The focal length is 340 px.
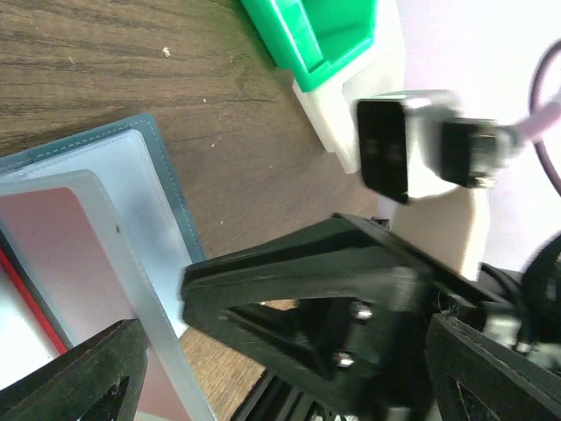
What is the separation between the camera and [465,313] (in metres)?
0.115

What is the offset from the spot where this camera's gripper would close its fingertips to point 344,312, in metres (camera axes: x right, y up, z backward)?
(0.022, -0.003, -0.035)

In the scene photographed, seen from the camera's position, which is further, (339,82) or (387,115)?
(339,82)

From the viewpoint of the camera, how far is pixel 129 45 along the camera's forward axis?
0.542 ft

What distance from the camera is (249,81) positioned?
25.9cm

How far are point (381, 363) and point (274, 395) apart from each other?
175 millimetres

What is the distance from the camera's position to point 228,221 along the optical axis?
0.750 feet

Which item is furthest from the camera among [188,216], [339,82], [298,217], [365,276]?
[298,217]

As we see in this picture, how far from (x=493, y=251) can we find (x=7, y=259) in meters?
0.678

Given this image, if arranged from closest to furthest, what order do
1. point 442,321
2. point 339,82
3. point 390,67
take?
1. point 442,321
2. point 339,82
3. point 390,67

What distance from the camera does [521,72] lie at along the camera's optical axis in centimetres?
50.8

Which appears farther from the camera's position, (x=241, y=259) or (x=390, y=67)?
(x=390, y=67)

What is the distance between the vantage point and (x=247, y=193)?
0.820 feet

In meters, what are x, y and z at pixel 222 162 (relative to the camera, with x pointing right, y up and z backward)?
(-0.041, 0.033, -0.225)

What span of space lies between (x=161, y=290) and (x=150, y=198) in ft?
0.146

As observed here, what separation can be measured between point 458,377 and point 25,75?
0.553ft

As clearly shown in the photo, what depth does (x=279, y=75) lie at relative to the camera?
0.300 metres

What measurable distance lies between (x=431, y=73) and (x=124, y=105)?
0.537 m

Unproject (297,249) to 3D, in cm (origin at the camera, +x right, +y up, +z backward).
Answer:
(0.6, -1.5, -14.5)

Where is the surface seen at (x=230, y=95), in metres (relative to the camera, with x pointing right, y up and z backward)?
(-0.037, 0.082, -0.236)

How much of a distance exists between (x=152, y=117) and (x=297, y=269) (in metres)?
0.113

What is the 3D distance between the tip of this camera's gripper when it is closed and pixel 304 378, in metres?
0.047

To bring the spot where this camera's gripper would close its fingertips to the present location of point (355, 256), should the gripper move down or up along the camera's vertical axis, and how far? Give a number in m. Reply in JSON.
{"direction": "up", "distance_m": 0.018}

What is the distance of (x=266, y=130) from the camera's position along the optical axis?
0.909 ft

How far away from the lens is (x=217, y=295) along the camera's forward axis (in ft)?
0.399

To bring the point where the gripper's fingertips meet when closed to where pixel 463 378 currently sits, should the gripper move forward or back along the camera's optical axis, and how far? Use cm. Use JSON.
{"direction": "back", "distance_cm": 1.8}

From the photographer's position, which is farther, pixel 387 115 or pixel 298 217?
pixel 298 217
